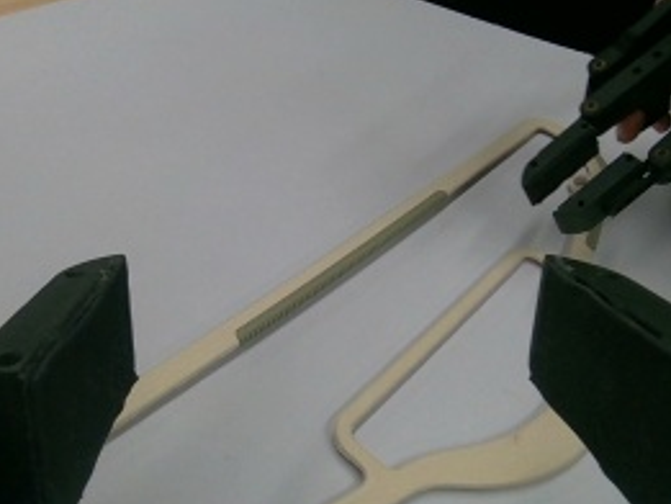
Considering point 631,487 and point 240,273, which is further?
point 240,273

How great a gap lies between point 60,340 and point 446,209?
0.853 ft

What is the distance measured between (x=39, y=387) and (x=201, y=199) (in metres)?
0.224

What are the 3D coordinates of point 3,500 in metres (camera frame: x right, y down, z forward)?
(-0.041, 0.031, 0.064)

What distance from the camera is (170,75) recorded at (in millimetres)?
369

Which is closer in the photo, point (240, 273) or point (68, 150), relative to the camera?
point (240, 273)

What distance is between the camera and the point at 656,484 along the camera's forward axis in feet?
0.249

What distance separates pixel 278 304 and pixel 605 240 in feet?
0.601

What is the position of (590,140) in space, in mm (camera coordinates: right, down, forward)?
(118, -52, 275)

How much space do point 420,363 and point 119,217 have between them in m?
0.154

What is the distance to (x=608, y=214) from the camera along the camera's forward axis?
0.855 feet

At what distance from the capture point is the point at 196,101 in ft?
1.143

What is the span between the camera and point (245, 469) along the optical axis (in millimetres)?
183

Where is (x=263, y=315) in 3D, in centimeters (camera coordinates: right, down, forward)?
(-3.1, 2.6, 23.2)

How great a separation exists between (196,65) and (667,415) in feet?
1.221

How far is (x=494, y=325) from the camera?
0.252 m

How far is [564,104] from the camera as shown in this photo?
42.5 centimetres

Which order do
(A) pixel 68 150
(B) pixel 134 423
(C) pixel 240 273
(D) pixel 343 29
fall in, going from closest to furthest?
(B) pixel 134 423
(C) pixel 240 273
(A) pixel 68 150
(D) pixel 343 29

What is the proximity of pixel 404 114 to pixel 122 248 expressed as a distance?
0.214 meters

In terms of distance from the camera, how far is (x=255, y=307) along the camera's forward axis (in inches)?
9.23

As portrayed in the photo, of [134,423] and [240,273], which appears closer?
[134,423]

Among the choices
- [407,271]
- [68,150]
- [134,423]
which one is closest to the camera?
[134,423]

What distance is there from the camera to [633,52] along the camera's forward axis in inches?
11.00
